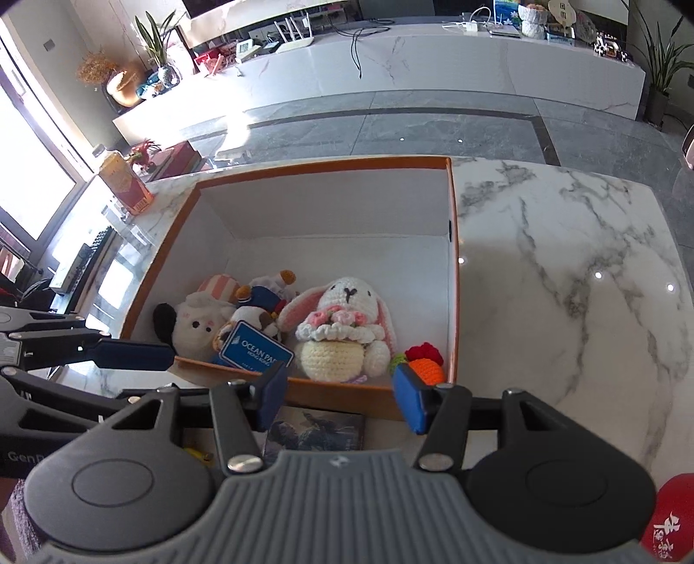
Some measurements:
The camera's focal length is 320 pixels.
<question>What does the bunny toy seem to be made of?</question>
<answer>It seems to be made of crocheted or knitted yarn.</answer>
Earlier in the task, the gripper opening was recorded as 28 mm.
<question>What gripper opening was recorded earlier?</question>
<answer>28 mm</answer>
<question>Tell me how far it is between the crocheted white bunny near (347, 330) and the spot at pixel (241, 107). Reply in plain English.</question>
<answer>About 1921 mm apart.</answer>
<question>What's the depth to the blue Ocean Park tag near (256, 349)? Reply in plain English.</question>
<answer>Roughly 274 mm from the viewpoint.</answer>
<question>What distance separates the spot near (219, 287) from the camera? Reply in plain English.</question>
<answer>339 mm or so.</answer>
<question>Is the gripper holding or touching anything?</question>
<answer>The gripper does not appear to be holding anything; its blue-tipped fingers are open in front of the box of toys.</answer>
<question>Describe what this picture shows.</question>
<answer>A black gripper with blue fingertips is in front of an open box of soft toys, including a long-eared bunny, on a marble-patterned table in a bright room.</answer>
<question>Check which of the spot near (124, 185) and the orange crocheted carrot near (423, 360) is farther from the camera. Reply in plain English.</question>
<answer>The spot near (124, 185).</answer>
